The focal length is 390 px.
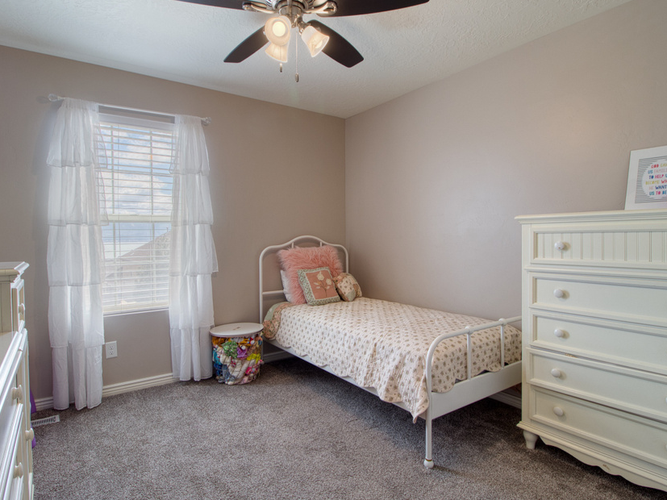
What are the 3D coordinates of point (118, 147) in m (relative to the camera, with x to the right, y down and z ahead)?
(-1.66, -0.79, 2.94)

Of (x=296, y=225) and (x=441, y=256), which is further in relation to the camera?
(x=296, y=225)

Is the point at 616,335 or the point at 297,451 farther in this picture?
the point at 297,451

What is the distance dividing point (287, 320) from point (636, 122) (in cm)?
269

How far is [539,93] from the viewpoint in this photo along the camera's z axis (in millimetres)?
2565

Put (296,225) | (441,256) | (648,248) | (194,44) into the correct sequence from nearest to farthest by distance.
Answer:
1. (648,248)
2. (194,44)
3. (441,256)
4. (296,225)

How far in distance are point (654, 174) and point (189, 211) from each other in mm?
3039

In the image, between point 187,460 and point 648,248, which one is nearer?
point 648,248

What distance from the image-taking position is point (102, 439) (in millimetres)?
2293

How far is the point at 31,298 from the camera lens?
2.61m

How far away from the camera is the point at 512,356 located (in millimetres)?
2453

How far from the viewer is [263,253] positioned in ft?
11.8

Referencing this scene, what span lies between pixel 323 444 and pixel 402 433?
491 mm

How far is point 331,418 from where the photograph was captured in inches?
101

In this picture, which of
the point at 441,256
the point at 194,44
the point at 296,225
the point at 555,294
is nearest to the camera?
the point at 555,294

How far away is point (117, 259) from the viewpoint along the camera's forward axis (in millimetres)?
2955

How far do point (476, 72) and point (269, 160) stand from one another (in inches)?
75.2

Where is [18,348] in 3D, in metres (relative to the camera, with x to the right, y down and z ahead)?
(-0.99, 0.31, 1.20)

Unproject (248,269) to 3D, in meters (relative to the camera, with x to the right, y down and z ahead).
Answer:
(-0.79, 0.18, 3.57)

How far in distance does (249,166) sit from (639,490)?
336cm

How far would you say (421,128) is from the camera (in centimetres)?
336

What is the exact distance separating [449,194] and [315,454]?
215 centimetres

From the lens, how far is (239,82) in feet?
10.4
